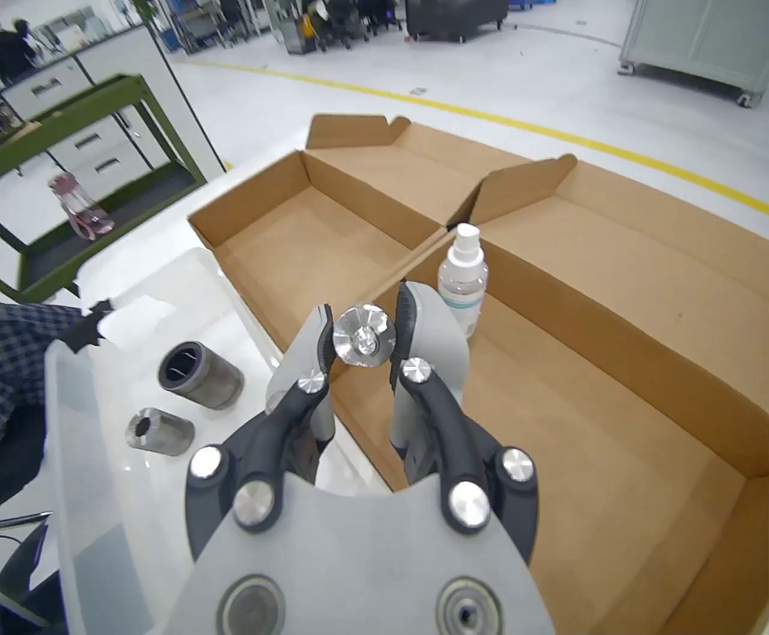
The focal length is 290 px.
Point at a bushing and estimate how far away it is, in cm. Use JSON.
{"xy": [160, 430], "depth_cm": 26.5}
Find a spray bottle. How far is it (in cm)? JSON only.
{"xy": [462, 284], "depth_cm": 22.4}
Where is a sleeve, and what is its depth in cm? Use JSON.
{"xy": [201, 374], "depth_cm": 26.7}
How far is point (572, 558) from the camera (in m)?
0.194
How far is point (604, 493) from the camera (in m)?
0.211
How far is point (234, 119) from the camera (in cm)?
258.4
